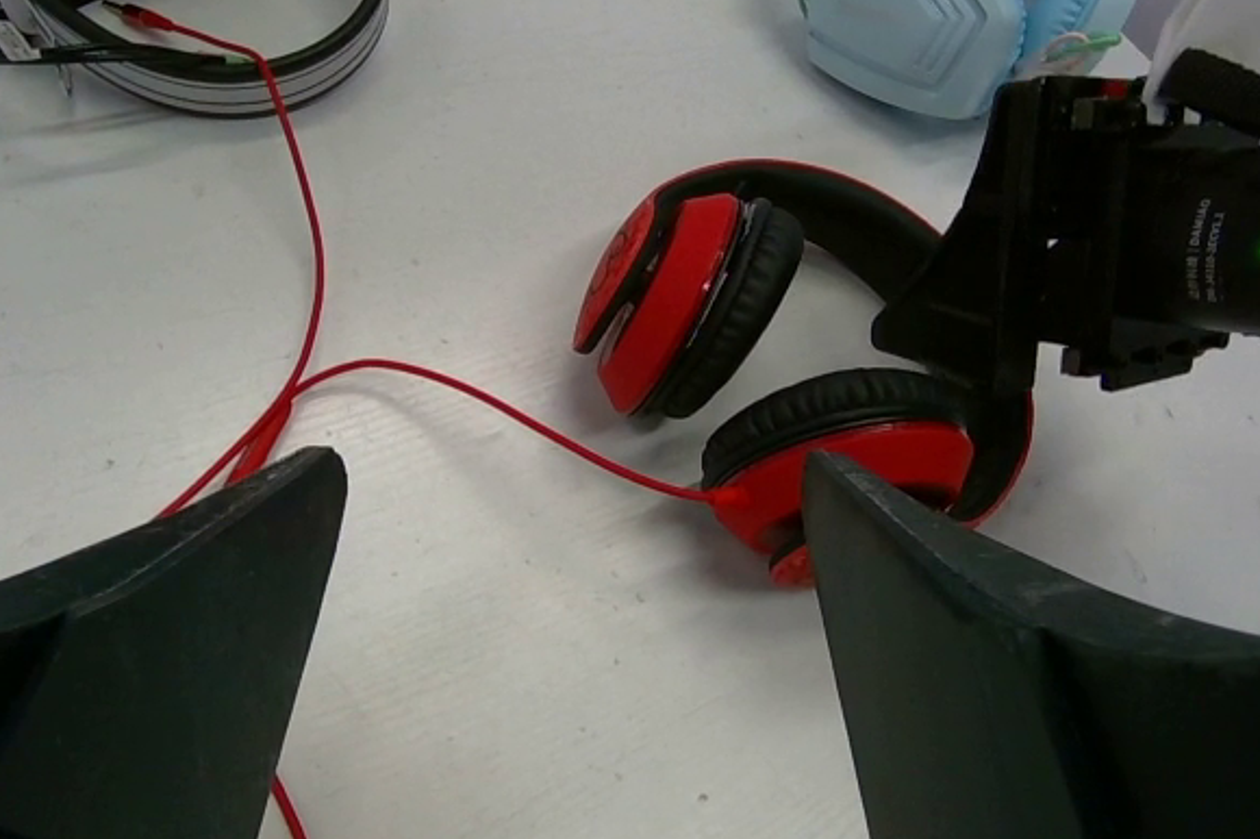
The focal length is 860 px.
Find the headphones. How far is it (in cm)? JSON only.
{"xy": [930, 5], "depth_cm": 41.1}
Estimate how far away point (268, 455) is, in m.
0.290
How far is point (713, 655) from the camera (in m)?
0.292
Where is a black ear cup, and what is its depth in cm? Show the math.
Pixel: (767, 255)
Opposite edges: (681, 417), (785, 214)
Apparent size = sqrt((785 - 681)^2 + (417 - 214)^2) = 228 px
Physical size ≈ 7.7 cm
Depth = focal length * physical size / apparent size = 860 * 7.7 / 228 = 29.0 cm
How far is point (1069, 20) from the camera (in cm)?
41.2
